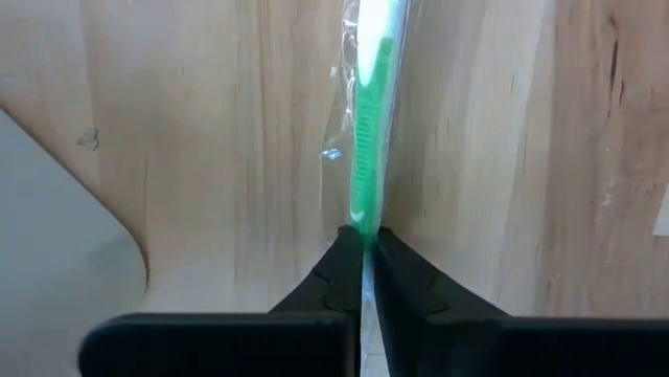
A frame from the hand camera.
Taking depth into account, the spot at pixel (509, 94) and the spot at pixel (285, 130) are 6 centimetres apart.
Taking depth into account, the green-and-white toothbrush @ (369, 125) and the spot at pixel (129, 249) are 9 centimetres apart.
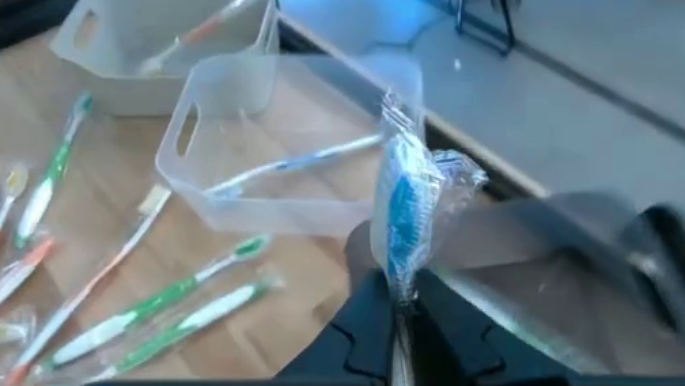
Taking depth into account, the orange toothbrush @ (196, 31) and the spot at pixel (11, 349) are 33 centimetres apart.
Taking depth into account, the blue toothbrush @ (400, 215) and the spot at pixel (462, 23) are 207 centimetres apart.
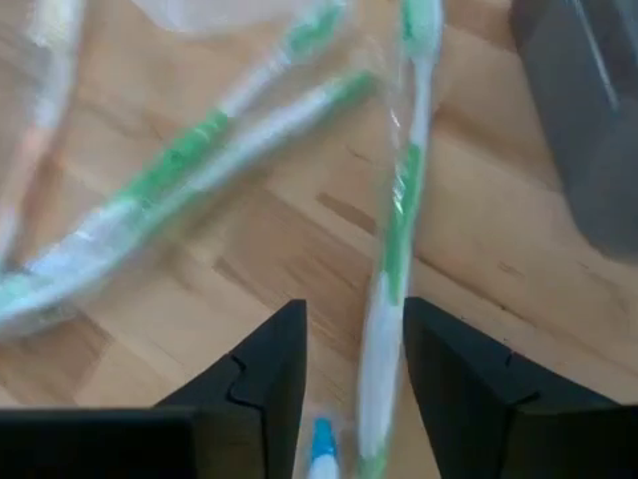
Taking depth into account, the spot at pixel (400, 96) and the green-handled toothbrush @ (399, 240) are 6 centimetres apart.
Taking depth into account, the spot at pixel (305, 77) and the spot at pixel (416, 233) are 8 centimetres apart.
